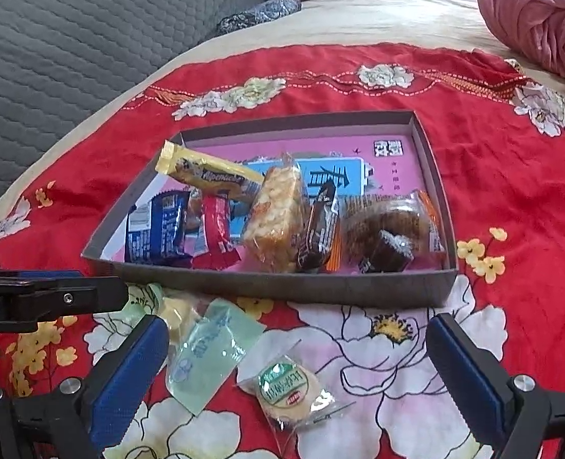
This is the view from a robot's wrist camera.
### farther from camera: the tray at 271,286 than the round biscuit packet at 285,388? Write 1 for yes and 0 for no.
1

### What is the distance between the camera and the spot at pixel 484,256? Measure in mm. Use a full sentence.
The spot at pixel 484,256 is at a depth of 200 millimeters.

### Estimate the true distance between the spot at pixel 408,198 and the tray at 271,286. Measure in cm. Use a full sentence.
The spot at pixel 408,198 and the tray at 271,286 are 11.0 centimeters apart.

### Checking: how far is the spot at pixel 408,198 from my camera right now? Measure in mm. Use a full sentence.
The range from the camera to the spot at pixel 408,198 is 203 millimeters.

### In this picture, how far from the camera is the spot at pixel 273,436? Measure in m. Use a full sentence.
Measured from the camera, the spot at pixel 273,436 is 0.148 meters away.

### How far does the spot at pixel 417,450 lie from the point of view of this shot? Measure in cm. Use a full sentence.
From where the picture was taken, the spot at pixel 417,450 is about 12.2 centimeters away.

